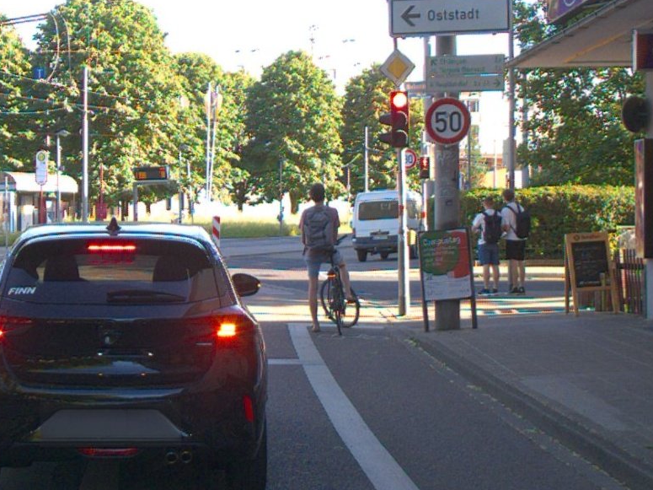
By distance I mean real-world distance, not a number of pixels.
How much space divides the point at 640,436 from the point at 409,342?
305 inches

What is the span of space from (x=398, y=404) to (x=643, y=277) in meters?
8.67

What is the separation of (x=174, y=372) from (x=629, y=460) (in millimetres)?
3012

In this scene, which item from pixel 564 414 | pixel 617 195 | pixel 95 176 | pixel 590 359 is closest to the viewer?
pixel 564 414

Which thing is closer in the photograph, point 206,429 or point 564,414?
point 206,429

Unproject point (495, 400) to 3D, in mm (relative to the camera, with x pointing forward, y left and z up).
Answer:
(11398, -1366, -1206)

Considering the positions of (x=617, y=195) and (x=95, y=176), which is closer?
(x=617, y=195)

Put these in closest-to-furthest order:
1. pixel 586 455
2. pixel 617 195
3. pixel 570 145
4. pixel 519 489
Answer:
pixel 519 489 < pixel 586 455 < pixel 617 195 < pixel 570 145

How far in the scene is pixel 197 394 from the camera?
6868 millimetres

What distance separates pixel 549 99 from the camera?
135 ft

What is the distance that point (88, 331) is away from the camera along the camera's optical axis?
270 inches

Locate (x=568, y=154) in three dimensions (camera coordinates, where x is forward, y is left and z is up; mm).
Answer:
(44513, -7632, 2738)

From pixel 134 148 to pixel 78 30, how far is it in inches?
274

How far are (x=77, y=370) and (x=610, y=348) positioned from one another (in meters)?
8.20

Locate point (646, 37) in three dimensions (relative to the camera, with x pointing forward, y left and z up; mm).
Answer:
(14325, -3236, 2016)

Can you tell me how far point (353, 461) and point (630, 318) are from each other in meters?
9.52

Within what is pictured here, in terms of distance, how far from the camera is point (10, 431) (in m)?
6.84

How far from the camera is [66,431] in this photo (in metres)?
6.67

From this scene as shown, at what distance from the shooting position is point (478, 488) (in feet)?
26.1

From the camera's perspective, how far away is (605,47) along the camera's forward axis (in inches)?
677

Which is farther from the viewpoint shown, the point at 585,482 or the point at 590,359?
the point at 590,359

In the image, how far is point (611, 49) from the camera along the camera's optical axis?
57.4 ft

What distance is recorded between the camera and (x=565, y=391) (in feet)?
36.1
